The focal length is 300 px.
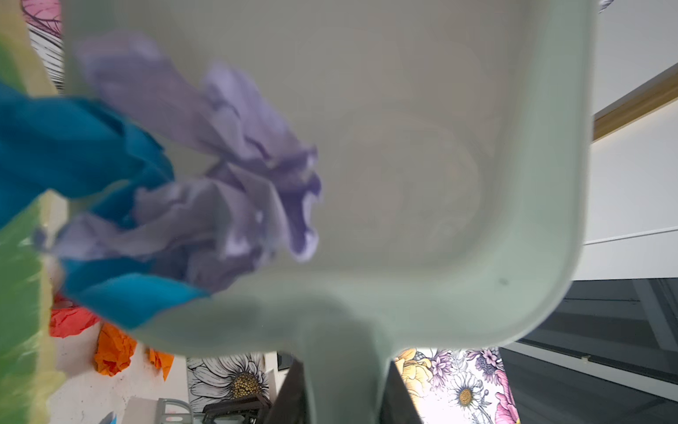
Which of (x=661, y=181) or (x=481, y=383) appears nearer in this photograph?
(x=481, y=383)

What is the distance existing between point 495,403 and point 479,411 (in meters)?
0.057

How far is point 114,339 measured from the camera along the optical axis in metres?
0.498

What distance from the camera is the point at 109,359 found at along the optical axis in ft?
1.589

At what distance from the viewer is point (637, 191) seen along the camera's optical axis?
1229 millimetres

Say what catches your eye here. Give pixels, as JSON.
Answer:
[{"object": "lilac scrap", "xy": [228, 171]}]

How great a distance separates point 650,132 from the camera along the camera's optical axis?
1.137 m

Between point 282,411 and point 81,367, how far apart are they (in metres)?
0.562

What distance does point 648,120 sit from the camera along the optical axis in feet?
3.730

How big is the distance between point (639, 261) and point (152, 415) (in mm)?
1798

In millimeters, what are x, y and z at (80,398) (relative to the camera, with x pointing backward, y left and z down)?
(-450, 377, 253)

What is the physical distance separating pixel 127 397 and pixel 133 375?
37 mm

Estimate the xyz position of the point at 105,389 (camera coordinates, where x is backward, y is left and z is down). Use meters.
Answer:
(-0.507, 0.383, 0.272)

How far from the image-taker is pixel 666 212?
1.141m

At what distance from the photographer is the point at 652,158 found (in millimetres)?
1150

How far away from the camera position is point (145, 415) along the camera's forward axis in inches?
16.43

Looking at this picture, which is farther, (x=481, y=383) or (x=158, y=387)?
(x=481, y=383)
